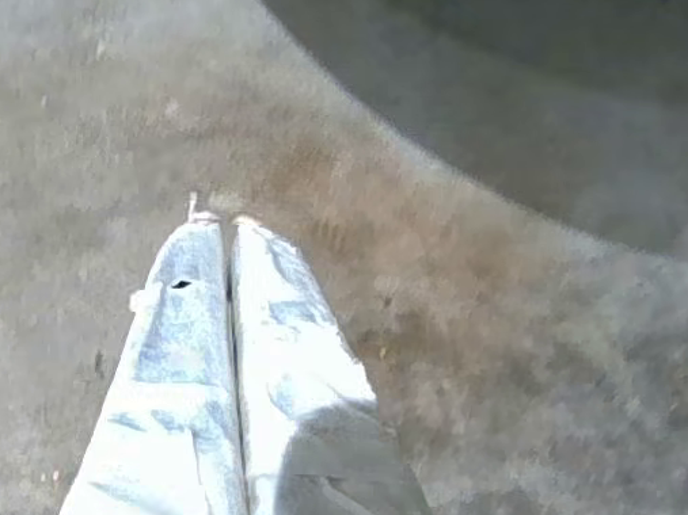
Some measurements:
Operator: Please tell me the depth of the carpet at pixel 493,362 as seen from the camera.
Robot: 748 millimetres
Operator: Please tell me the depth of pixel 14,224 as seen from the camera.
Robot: 668 millimetres
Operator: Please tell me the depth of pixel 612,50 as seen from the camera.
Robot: 890 millimetres
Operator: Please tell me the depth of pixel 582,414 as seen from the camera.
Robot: 755 millimetres
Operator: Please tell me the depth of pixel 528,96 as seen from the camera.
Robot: 846 millimetres
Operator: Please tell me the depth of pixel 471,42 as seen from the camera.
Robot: 851 millimetres
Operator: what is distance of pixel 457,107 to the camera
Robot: 823 millimetres
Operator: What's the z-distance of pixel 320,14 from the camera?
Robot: 817 millimetres
